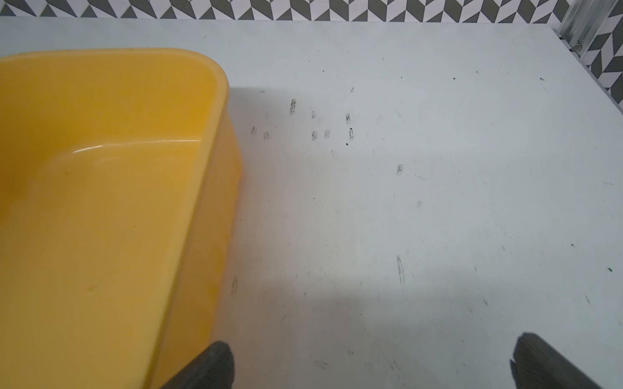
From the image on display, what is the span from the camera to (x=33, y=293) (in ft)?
0.646

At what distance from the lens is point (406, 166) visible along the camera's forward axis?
224 millimetres

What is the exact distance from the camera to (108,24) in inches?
16.56

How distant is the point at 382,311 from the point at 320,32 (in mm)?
346

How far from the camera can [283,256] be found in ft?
0.632

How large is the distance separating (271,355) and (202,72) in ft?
0.592

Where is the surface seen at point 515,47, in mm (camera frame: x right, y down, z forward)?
(260, -177, 318)

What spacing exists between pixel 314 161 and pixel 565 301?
0.195m

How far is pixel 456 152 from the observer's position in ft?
0.743

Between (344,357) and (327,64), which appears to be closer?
(344,357)

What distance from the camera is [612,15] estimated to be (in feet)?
0.922

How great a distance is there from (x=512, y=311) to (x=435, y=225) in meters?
0.067

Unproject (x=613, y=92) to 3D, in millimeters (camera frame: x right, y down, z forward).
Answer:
(368, -119, 286)

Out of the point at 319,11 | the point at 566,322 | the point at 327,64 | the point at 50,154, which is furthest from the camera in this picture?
the point at 319,11

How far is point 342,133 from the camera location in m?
0.253

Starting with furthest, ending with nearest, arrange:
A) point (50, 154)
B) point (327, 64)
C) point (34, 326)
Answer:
point (327, 64)
point (50, 154)
point (34, 326)

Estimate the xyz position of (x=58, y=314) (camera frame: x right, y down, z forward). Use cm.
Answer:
(-14.3, 6.5, 18.7)

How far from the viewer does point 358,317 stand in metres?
0.162

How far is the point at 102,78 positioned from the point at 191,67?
69mm

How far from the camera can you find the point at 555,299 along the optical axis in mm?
150

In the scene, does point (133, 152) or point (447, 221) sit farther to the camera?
point (133, 152)

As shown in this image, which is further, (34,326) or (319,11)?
(319,11)

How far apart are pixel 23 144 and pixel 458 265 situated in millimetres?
314
